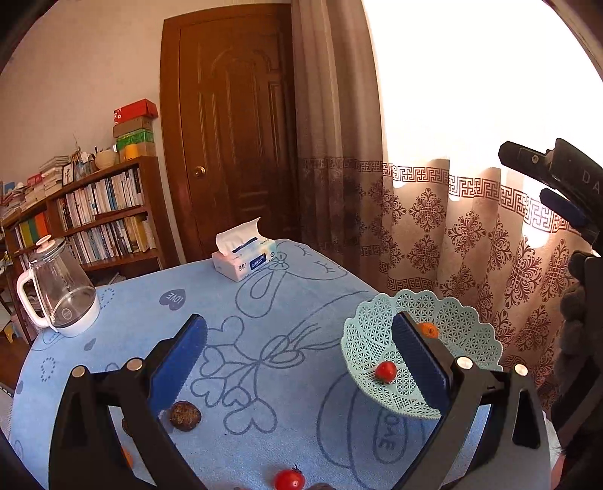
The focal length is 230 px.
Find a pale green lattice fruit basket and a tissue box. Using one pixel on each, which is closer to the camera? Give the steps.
Pale green lattice fruit basket: at (369, 339), depth ~ 28.9 cm
Tissue box: at (244, 256), depth ~ 47.8 cm
Depths: 28.9 < 47.8
Answer: pale green lattice fruit basket
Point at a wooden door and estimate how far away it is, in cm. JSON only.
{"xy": [234, 124], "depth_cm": 117.4}
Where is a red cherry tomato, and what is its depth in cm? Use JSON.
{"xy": [385, 371], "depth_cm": 22.9}
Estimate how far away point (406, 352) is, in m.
0.090
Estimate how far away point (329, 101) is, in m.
0.848
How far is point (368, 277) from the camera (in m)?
1.101
